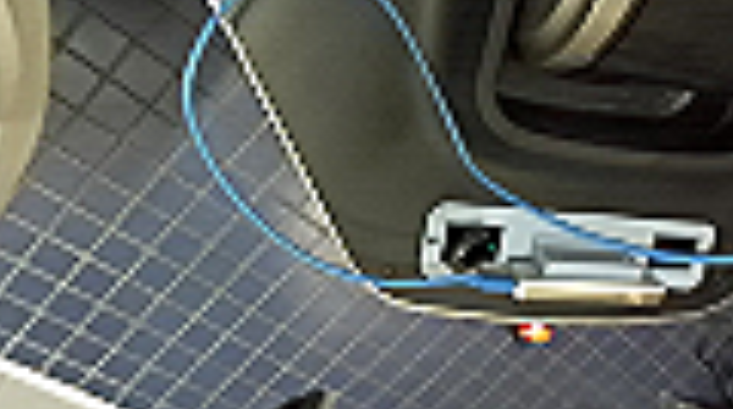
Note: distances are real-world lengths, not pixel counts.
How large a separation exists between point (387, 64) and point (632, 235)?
0.706ft

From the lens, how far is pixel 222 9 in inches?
11.06

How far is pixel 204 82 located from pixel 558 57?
1.508 feet

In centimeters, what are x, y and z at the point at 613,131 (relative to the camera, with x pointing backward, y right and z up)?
(-35.4, 16.6, 4.9)

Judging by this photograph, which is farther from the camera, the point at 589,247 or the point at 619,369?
the point at 619,369

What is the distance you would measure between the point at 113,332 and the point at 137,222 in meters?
0.170

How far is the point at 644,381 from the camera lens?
3.129 feet

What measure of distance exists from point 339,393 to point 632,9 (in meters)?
0.738

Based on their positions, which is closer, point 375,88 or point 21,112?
point 21,112

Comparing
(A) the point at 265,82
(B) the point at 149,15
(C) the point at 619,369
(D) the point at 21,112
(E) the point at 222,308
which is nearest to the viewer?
(D) the point at 21,112

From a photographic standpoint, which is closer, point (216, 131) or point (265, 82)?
point (265, 82)

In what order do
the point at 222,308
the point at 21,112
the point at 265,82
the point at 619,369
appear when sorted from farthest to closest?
the point at 619,369 → the point at 222,308 → the point at 265,82 → the point at 21,112

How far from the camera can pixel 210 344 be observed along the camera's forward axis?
2.554 ft

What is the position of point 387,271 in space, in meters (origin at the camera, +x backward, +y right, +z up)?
(-0.369, 0.015, -0.045)

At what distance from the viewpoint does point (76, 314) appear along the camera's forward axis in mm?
727

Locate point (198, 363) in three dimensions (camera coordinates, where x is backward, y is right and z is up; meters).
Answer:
(-0.789, -0.237, -0.225)

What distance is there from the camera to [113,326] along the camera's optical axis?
2.434 ft

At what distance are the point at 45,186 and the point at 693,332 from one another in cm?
101.2

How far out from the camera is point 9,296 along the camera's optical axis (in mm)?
702

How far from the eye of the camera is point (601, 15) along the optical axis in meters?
0.240

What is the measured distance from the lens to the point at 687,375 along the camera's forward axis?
96.5cm

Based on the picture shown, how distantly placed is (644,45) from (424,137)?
134 mm

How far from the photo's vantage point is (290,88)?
316 millimetres
